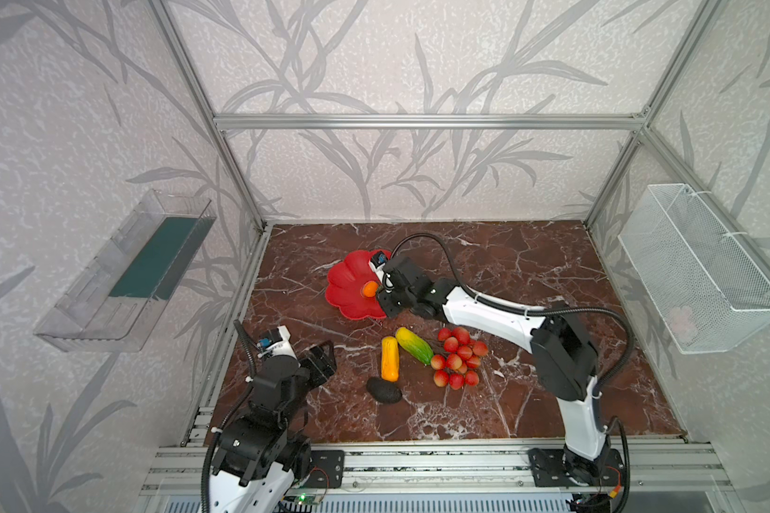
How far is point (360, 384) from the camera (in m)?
0.878
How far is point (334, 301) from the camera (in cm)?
100.2
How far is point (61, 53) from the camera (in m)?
0.563
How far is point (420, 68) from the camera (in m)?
0.881
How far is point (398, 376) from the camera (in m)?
0.873
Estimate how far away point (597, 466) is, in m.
0.634
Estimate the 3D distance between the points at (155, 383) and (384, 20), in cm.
97.3
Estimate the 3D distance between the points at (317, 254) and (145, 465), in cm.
66.0
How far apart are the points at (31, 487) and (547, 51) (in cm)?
129.2
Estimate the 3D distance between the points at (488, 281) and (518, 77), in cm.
57.5
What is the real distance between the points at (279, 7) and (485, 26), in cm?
46.8
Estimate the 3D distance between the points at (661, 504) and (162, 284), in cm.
107.3
